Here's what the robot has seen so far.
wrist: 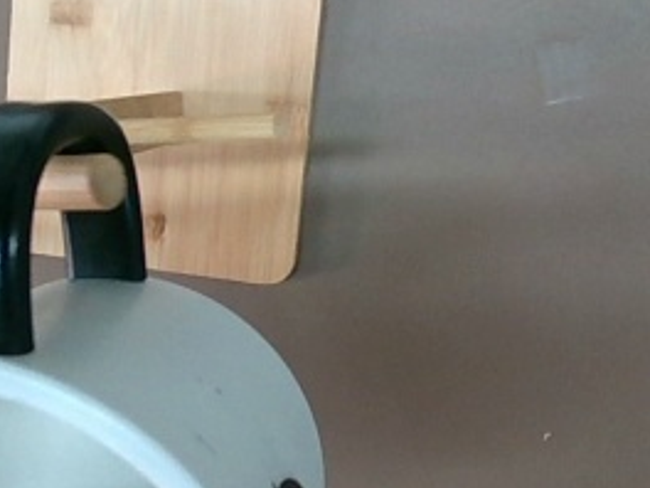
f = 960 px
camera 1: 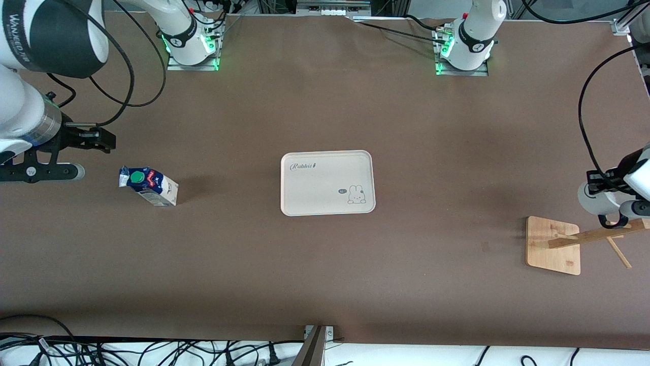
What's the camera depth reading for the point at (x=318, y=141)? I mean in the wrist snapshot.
49.7 centimetres
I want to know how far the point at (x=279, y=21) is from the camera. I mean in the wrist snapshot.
48.0 centimetres
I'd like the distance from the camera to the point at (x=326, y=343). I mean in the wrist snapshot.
51.5 centimetres
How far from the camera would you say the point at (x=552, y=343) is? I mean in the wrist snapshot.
50.2 centimetres
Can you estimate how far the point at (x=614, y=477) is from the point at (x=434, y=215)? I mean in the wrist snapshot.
17.2 centimetres
